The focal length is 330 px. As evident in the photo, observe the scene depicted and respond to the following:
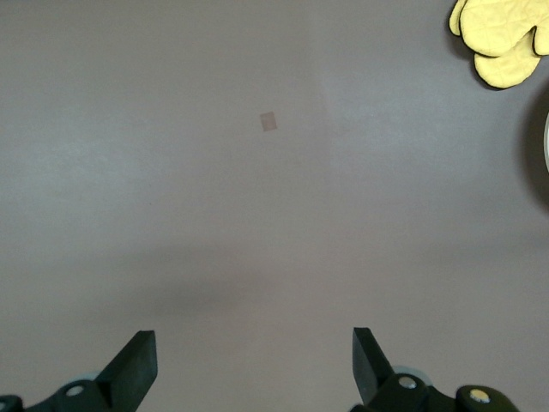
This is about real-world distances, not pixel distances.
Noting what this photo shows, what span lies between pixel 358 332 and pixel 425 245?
48.8 cm

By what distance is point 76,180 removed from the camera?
22.94 inches

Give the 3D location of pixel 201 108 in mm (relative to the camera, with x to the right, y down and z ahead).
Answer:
(-129, -171, 562)

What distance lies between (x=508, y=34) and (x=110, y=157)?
0.68 m

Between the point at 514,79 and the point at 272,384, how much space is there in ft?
2.19

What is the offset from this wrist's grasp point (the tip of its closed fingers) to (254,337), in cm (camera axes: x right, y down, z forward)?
(-3.1, 17.1, 44.1)

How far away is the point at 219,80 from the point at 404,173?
35.1 cm

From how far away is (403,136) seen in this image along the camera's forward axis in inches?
21.93

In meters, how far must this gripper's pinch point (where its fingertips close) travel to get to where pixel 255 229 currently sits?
0.42

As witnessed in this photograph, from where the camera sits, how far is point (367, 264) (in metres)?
0.58

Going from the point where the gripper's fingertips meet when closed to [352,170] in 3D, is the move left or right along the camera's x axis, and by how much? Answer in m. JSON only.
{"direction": "right", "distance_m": 0.139}

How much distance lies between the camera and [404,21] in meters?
0.54

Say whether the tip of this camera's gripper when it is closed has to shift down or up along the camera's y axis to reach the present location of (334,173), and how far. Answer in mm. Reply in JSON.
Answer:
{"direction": "up", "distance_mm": 123}

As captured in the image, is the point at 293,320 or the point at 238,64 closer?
the point at 238,64

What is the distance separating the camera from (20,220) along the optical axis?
59.4 centimetres

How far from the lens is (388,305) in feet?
1.94

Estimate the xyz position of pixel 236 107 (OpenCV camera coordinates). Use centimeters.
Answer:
(-6.9, -17.2, 56.0)

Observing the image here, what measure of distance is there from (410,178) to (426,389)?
20.13 inches

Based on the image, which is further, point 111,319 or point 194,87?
point 111,319

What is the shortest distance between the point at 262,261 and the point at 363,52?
0.39 meters

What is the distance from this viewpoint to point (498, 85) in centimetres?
53.2

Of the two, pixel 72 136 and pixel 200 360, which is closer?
pixel 72 136

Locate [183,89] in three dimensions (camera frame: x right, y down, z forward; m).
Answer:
(-0.159, -0.203, 0.560)

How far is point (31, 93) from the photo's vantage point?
1.863ft

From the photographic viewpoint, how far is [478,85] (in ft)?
1.79
